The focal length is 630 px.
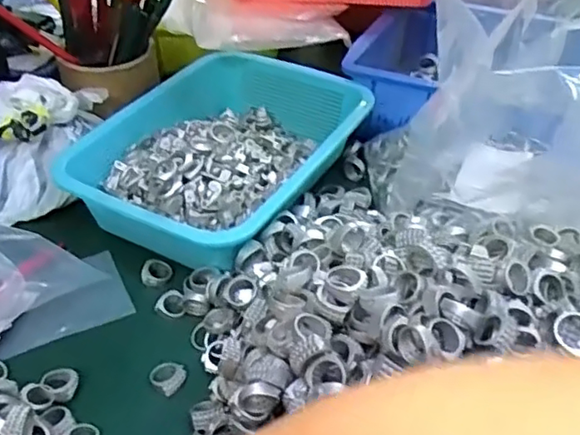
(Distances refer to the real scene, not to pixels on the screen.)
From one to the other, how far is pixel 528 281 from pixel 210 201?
22.8 centimetres

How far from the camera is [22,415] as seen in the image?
0.38 meters

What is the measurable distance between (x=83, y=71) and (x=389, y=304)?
0.39 meters

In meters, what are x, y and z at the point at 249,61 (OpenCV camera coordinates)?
(-0.042, -0.160, 0.649)

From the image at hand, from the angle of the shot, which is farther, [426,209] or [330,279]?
[426,209]

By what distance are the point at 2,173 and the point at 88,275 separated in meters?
0.14

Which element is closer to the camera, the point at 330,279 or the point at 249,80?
the point at 330,279

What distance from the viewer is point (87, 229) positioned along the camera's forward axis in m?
0.55

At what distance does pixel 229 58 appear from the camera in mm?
635

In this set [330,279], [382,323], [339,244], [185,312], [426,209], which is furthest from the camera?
[426,209]

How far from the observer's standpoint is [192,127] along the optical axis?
550 millimetres

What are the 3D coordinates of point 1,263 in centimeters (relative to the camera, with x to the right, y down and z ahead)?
(-20.0, 3.2, 43.1)

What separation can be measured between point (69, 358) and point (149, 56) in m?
0.31

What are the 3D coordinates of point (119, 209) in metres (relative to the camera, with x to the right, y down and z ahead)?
(-0.128, -0.006, 0.472)

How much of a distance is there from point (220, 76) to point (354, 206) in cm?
21.1

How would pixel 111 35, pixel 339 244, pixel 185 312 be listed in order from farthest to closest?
pixel 111 35 > pixel 185 312 > pixel 339 244

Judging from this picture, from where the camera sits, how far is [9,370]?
444 millimetres

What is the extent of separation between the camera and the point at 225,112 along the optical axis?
653 millimetres

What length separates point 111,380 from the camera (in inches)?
16.98

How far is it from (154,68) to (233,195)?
226 mm

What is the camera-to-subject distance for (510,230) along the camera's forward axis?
48.7 cm

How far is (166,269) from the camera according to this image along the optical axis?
51.8 cm

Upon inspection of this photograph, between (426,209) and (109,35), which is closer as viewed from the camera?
(426,209)
